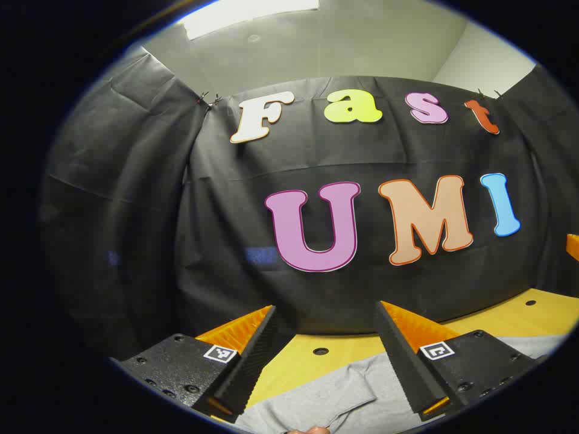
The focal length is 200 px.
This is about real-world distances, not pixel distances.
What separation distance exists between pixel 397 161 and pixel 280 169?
1.402 ft

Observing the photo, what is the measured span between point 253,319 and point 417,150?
76.4 cm

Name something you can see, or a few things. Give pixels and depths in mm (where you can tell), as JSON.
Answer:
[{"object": "grey garment", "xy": [331, 398]}, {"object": "black cloth wall", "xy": [325, 289], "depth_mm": 606}, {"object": "yellow table", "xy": [301, 361], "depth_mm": 454}]

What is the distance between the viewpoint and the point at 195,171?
74.2 centimetres

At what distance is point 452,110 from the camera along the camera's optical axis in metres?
0.541

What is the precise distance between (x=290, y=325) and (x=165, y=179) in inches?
31.64

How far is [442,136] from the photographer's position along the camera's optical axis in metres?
0.543

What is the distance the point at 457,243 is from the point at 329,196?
50.2 cm

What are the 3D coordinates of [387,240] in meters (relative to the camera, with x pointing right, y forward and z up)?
(0.308, 0.550, -0.087)

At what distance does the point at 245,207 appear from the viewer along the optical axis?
0.712m

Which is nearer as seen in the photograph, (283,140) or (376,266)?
(376,266)

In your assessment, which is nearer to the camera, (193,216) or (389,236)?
(389,236)

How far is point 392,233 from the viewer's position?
1.796ft

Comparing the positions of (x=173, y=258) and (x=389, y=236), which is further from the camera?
(x=173, y=258)

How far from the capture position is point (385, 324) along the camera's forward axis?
100 millimetres

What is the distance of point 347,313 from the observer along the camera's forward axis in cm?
57.6

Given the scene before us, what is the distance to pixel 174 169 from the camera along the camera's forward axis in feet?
2.218

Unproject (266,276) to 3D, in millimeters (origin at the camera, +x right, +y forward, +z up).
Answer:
(-88, 666, -241)
